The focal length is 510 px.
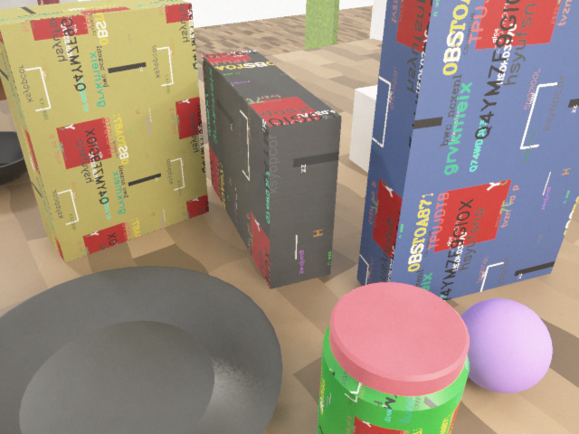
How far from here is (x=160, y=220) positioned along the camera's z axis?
546 millimetres

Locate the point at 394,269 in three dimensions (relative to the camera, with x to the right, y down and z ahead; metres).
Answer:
(0.086, 0.043, 0.416)

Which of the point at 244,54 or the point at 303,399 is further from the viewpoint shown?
the point at 244,54

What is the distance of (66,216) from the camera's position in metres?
0.479

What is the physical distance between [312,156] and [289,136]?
0.029 metres

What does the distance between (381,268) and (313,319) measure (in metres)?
0.073

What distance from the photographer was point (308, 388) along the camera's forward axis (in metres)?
0.378

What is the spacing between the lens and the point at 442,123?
1.166ft

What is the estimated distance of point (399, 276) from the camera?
0.422 m

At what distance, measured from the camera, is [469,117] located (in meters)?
0.361

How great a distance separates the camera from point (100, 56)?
43.5 centimetres

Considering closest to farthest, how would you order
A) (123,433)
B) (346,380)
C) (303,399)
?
(346,380), (123,433), (303,399)

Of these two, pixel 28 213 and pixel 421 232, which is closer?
pixel 421 232

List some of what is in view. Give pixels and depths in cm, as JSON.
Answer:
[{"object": "box", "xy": [272, 164], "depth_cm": 40.3}, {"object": "jar", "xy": [392, 363], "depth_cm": 25.7}, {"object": "ball", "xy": [506, 345], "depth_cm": 34.0}]

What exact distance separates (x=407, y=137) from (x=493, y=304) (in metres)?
0.133

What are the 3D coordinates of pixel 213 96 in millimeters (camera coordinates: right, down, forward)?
(-80, -127, 537)

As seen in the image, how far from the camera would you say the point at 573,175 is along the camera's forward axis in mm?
432

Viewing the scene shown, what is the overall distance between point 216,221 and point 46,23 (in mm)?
254
